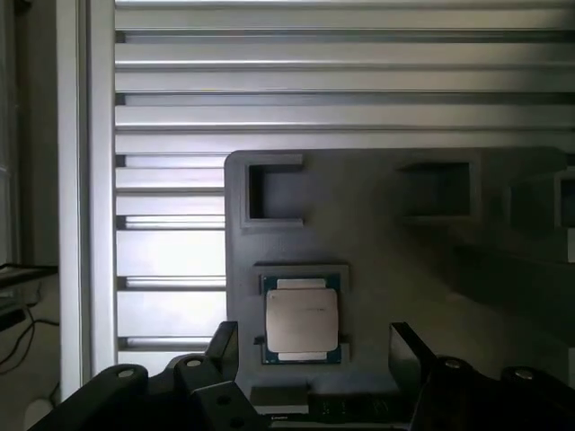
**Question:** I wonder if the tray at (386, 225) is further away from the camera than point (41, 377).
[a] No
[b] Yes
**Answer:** [a] No

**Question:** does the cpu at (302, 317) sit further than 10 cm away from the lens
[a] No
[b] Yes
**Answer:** [b] Yes

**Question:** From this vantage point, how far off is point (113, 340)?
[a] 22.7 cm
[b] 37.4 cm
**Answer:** [a] 22.7 cm

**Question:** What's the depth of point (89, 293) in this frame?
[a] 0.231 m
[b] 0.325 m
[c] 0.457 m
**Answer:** [a] 0.231 m

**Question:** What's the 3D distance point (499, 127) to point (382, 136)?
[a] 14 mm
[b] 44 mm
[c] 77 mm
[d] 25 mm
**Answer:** [c] 77 mm

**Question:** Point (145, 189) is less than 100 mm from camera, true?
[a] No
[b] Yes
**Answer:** [a] No

